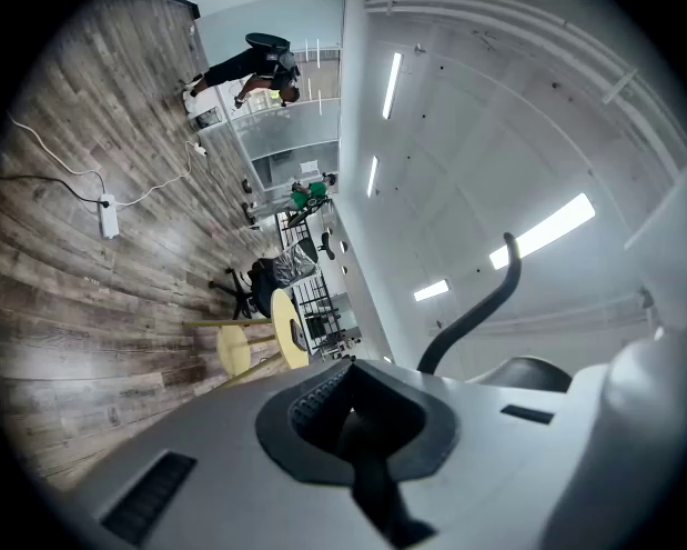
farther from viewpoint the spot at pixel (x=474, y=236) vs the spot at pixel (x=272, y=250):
The spot at pixel (x=272, y=250).
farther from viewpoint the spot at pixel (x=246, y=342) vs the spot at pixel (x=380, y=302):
The spot at pixel (x=380, y=302).
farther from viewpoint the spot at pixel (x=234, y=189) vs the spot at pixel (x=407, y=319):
The spot at pixel (x=407, y=319).
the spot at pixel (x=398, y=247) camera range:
5.15 m.
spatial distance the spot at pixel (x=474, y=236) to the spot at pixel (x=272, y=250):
4.26 m.
